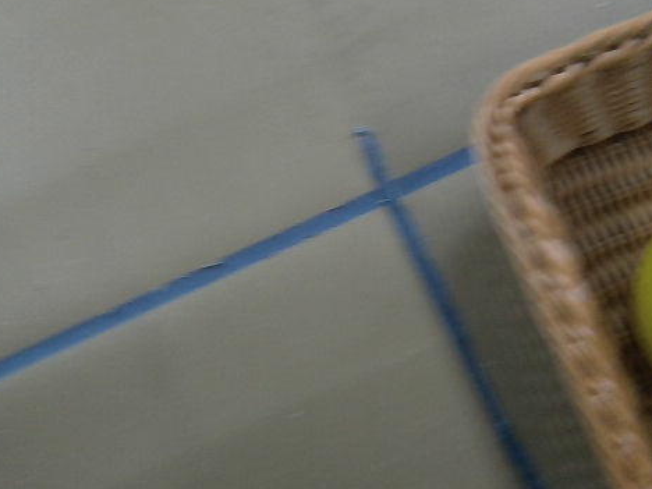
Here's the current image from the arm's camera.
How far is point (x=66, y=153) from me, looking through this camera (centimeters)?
35.8 cm
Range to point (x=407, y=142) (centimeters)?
33.5 cm
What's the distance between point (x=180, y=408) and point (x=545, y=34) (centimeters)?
27.0 cm
